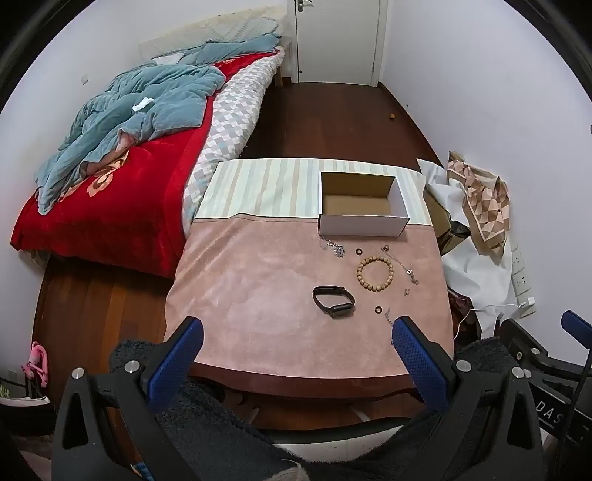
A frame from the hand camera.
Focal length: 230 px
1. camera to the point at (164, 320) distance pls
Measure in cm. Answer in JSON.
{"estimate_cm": 82.1}
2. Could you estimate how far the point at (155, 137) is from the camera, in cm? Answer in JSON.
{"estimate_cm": 64.3}
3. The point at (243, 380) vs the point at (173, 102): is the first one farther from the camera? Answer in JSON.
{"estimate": false}
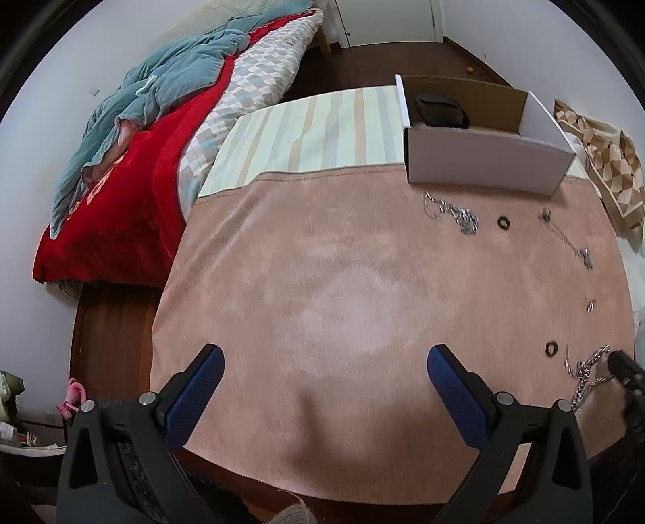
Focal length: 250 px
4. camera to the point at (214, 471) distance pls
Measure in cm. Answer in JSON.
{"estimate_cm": 17.2}
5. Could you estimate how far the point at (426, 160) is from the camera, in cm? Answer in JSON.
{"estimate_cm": 19.8}
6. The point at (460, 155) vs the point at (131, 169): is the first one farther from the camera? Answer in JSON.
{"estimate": false}
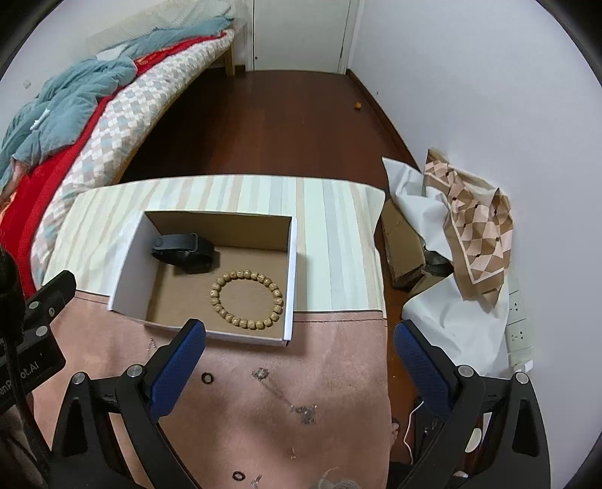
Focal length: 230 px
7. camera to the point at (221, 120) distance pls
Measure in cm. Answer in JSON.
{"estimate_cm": 116.8}
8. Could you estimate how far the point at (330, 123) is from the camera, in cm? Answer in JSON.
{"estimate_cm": 122.0}
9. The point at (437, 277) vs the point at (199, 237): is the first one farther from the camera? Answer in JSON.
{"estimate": true}
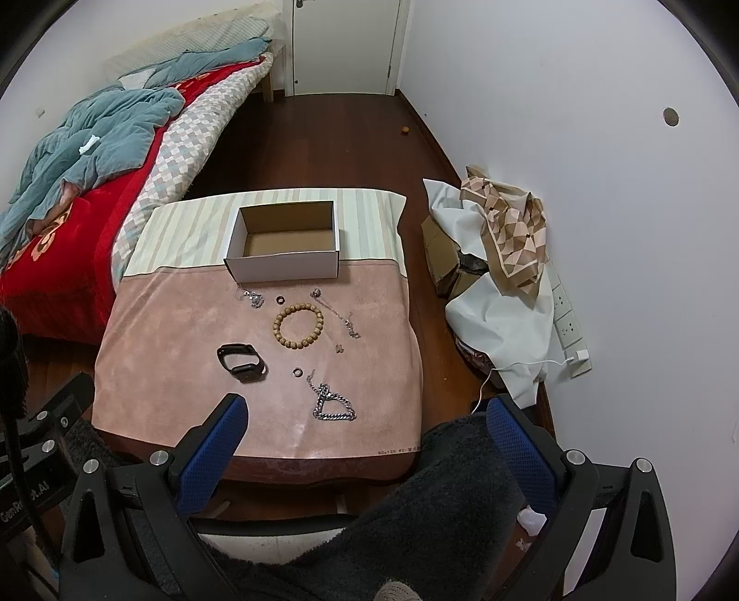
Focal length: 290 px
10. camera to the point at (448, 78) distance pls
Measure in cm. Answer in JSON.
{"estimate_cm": 110.6}
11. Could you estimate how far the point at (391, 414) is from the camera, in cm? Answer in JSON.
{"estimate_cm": 38.9}
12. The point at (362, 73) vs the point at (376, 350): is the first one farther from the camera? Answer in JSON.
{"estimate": true}
